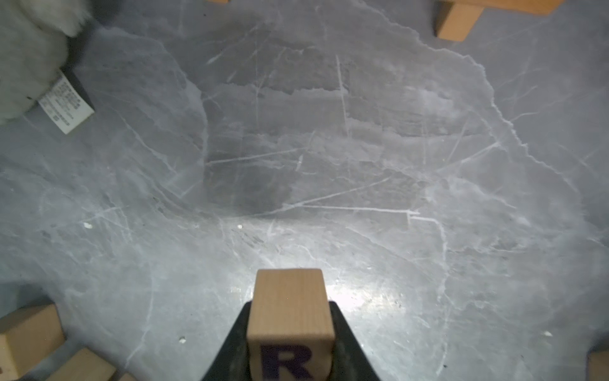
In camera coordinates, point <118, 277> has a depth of 15 cm.
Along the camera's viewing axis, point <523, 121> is 15 cm out.
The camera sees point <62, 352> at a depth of 16 cm.
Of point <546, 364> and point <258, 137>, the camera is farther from point <546, 364>.
